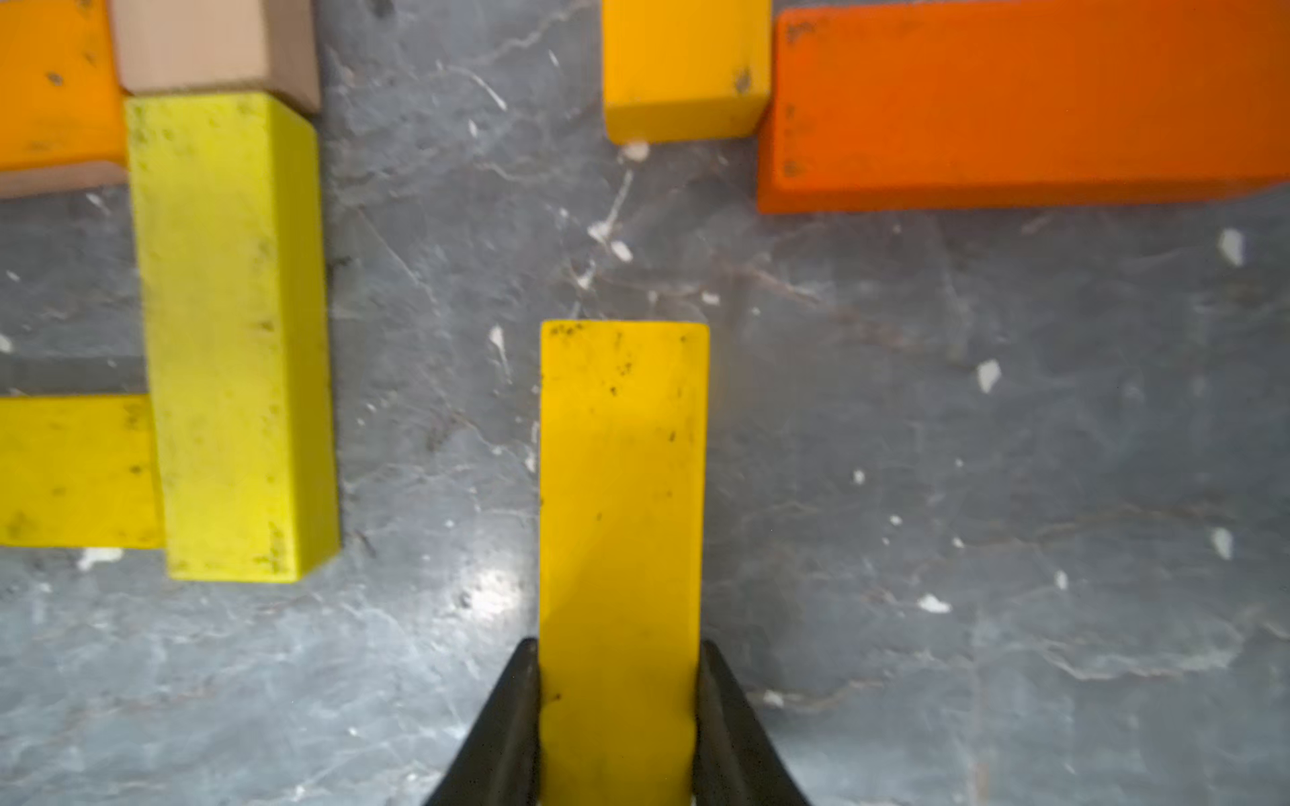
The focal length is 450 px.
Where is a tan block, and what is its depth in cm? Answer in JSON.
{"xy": [195, 46], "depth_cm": 8.3}
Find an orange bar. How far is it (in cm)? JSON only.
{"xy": [1014, 102], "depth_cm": 7.9}
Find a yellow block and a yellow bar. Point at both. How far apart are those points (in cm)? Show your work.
Yellow block: pixel (625, 373), depth ≈ 7.7 cm
Yellow bar: pixel (687, 54), depth ≈ 8.0 cm
Gap in the image plane ≈ 5.4 cm
Depth gap = 8.0 − 7.7 = 0.3 cm
Total distance = √(gap in the image plane² + depth gap²) = √(5.4² + 0.3²) = 5.4 cm
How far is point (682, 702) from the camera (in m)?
0.082
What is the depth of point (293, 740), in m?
0.110
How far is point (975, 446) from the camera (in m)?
0.096
